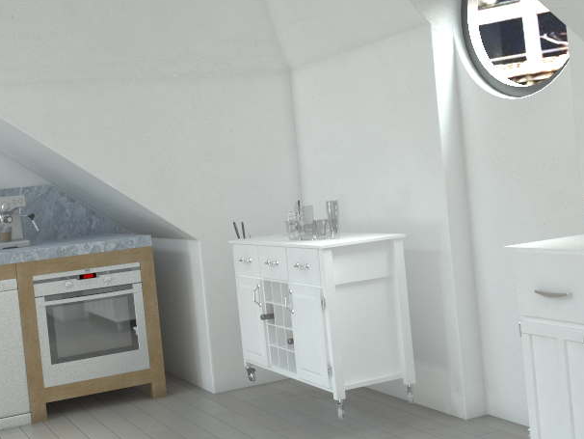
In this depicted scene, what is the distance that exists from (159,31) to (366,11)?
3.78 ft

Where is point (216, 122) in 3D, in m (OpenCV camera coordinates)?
(-0.45, -0.58, 5.03)

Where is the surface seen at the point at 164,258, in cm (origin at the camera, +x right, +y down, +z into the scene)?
(-84, 25, 554)

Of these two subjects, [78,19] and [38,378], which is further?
[38,378]

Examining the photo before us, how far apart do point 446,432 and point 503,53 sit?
37.7 meters

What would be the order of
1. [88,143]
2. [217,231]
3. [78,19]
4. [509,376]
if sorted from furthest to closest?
[217,231] > [88,143] > [78,19] > [509,376]

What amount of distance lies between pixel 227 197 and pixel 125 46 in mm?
1071

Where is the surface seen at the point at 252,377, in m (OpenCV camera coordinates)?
(-0.22, 0.87, 4.72)

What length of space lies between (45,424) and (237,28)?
2451 millimetres

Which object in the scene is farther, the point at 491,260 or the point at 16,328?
the point at 16,328

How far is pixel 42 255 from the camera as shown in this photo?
15.4 feet

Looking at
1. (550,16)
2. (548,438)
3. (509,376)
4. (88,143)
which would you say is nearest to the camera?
(548,438)

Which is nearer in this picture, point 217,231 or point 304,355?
point 304,355

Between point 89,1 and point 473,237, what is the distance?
2.26m

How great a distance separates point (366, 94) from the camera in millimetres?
4576

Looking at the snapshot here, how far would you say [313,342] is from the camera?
157 inches

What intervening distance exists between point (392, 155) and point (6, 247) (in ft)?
7.63

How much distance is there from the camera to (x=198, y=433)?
167 inches

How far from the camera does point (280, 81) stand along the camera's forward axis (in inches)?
206

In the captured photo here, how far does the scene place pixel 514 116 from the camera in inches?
151

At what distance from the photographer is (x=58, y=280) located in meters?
4.74

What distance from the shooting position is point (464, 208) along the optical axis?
4154 millimetres

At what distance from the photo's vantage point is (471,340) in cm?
417
